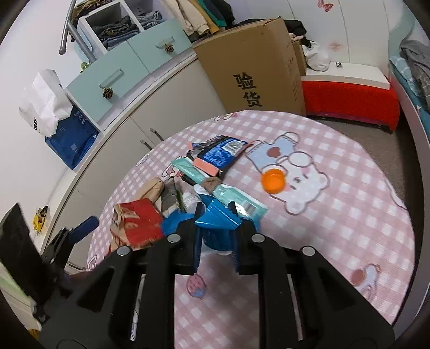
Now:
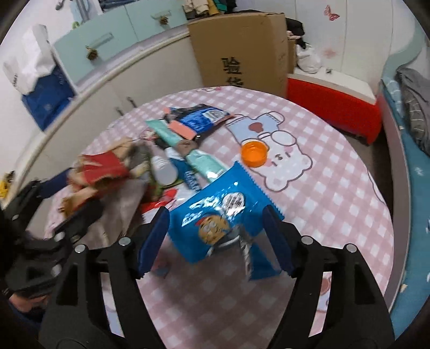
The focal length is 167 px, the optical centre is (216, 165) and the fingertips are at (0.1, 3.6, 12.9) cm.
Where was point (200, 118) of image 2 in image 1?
[220, 152]
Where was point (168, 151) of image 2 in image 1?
[196, 188]
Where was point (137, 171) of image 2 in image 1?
[170, 212]
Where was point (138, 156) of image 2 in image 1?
[169, 196]
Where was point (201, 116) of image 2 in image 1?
[221, 151]
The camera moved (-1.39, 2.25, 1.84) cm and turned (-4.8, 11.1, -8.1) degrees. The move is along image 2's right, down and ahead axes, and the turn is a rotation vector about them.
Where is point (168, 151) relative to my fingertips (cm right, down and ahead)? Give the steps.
Match in image 1: (196, 188)
Lens distortion: small
Without the rotation = (196, 188) rotated by (4.8, -11.1, 8.1) degrees = (160, 169)
Disparity in y = 169 - 151 = 18 px
Pixels from centre = 169 - 165 = 4 px
Depth = (focal length * move down - pixels from centre * move ahead) / disparity = (167 * 2.25 - 4 * 1.84) / 18 = (375.75 - 7.36) / 18 = 368.39 / 18 = 20.5 cm
Right of the camera ≈ -6.1 cm
Down from the camera ≈ -1.8 cm
From the fingertips = (right, down, depth) - fingertips = (-6.1, -1.8, 20.5) - (0.1, 3.6, 12.9) = (-6.2, -5.4, 7.6) cm
Is that point where the fingertips would close? no
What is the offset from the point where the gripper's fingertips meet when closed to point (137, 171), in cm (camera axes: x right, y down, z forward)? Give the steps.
Match in image 1: (170, 212)
Lens distortion: too large to triangulate
Estimated depth ≈ 16.8 cm
Right of the camera ≈ -8.6 cm
Down from the camera ≈ 0.6 cm
From the fingertips = (right, down, depth) - fingertips = (-8.6, 0.6, 16.8) - (0.1, 3.6, 12.9) = (-8.7, -3.0, 3.9) cm
Is that point where the fingertips would close? no
